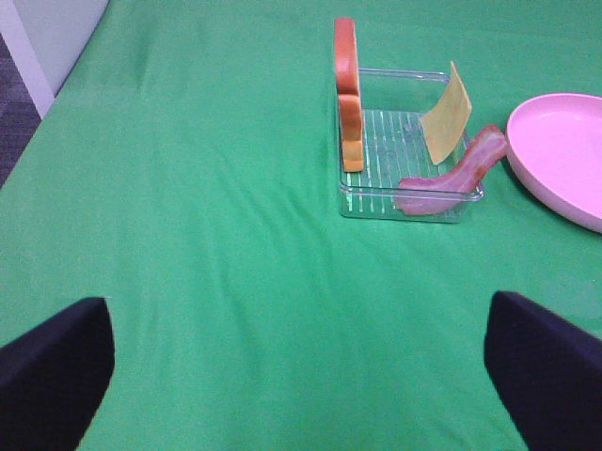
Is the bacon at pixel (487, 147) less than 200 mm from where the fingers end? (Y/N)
N
